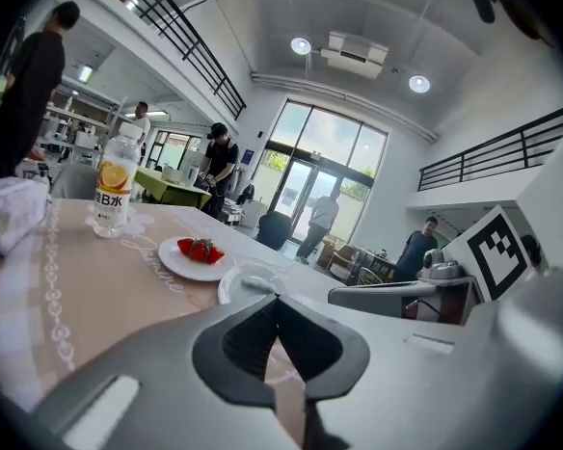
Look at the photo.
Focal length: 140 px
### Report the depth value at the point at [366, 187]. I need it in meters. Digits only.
3.87

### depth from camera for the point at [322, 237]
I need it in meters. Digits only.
3.02

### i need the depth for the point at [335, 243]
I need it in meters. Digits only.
3.61

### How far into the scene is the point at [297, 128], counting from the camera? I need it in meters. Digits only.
4.06

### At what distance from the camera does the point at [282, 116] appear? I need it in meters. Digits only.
4.08

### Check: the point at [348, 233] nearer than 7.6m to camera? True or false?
True.

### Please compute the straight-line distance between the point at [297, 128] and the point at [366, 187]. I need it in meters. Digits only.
2.78

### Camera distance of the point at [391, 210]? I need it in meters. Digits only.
3.59

